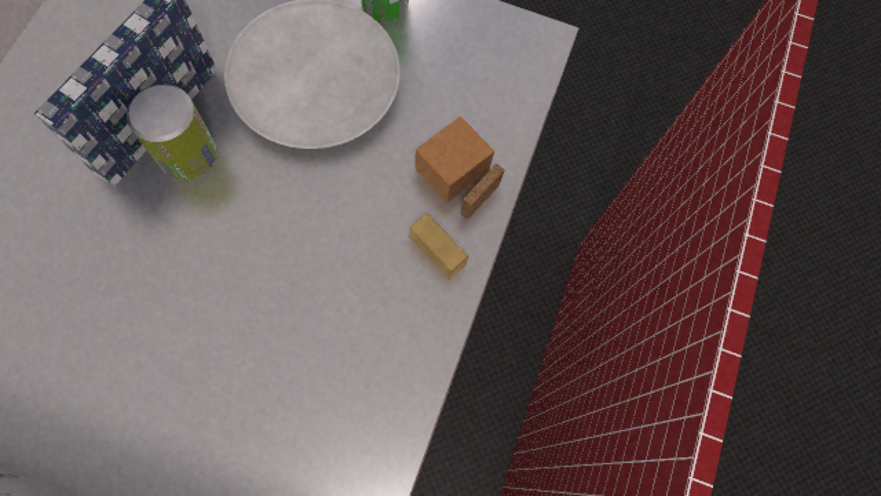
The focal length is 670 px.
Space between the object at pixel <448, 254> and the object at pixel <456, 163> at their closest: 0.039 metres
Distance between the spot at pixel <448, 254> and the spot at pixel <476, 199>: 0.076 metres
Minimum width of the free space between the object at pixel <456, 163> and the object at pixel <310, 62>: 0.072 metres
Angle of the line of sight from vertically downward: 19°
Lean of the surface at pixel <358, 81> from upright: 90°
